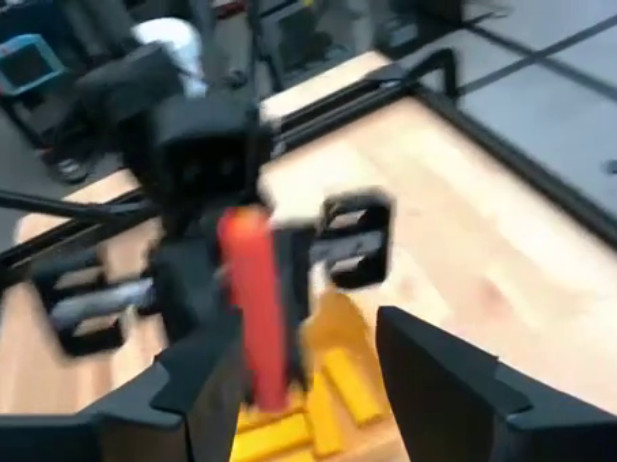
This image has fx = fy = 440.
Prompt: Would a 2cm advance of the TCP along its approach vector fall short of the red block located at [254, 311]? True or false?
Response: True

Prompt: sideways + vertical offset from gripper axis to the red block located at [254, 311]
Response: Left: 1.7cm, then down: 2.2cm

